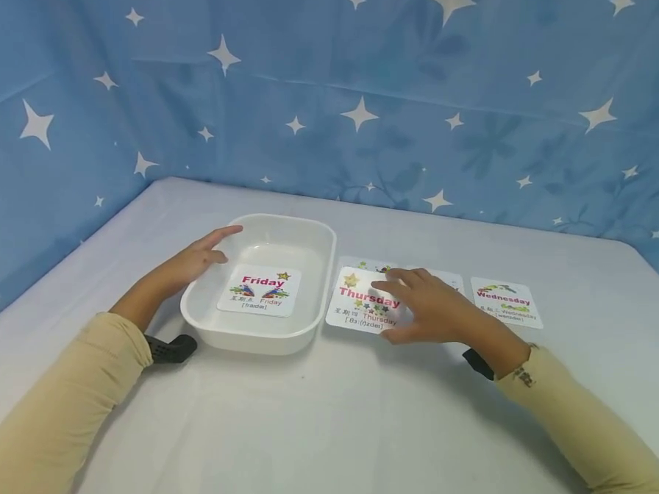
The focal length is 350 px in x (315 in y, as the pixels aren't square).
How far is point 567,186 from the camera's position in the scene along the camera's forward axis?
0.634 meters

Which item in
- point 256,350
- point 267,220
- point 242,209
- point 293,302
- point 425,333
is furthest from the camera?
point 242,209

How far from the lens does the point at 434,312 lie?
36.9 centimetres

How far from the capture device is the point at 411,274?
43.5 cm

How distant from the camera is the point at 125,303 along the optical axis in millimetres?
383

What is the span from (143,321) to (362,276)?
27.0 centimetres

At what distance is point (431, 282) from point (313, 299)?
171mm

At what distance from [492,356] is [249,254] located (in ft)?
1.219

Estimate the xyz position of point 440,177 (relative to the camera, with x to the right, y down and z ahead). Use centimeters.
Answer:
(21.5, -15.0, 66.2)

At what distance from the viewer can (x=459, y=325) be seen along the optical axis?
0.355 m

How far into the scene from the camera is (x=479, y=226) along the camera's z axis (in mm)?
691

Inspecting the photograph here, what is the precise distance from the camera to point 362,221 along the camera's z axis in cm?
65.7

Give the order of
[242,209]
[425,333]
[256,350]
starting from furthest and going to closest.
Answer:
[242,209], [256,350], [425,333]

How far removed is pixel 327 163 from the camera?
0.670 m

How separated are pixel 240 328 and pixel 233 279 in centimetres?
10.8

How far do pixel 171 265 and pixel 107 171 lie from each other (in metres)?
0.282

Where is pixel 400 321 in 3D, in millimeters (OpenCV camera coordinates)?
(92, 107, 438)

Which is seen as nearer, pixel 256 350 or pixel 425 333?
pixel 425 333

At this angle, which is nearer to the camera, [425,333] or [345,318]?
[425,333]

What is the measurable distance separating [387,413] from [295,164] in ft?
1.667

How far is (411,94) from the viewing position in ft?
1.796

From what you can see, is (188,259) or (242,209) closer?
(188,259)

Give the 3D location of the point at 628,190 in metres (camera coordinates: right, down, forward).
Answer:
(0.565, -0.119, 0.626)
